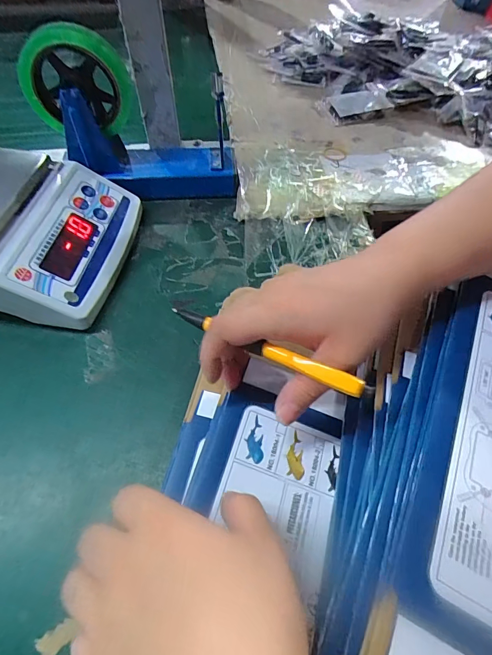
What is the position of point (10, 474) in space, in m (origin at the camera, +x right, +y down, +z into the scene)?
(-0.170, 0.106, 0.272)

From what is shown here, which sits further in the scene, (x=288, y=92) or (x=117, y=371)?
(x=288, y=92)

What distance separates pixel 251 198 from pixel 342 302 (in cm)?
27.5

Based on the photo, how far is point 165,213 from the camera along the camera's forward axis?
17.11 inches

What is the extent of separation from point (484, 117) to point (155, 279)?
20.28 inches

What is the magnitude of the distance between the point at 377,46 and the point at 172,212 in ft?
1.466

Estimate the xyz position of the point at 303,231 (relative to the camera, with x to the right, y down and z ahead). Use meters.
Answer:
(0.064, -0.107, 0.421)

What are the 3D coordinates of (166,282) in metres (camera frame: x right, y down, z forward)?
(-0.079, -0.046, 0.379)

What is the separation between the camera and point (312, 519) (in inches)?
8.52

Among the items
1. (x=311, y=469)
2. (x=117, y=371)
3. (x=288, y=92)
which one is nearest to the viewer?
(x=311, y=469)

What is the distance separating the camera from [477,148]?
523 millimetres

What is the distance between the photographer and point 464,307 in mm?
233

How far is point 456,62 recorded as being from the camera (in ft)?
1.827

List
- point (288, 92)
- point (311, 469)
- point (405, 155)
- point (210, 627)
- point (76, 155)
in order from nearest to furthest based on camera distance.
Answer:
point (210, 627)
point (311, 469)
point (76, 155)
point (405, 155)
point (288, 92)

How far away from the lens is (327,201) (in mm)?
442

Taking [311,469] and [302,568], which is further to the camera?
[311,469]

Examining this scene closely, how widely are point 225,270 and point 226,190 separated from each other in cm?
11.7

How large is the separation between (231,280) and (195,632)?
0.303 metres

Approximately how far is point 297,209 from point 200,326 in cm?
26.0

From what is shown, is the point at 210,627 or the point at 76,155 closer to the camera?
the point at 210,627

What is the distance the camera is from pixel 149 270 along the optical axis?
0.386 metres

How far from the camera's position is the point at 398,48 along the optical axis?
58.5 cm

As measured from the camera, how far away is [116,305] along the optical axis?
1.177 feet
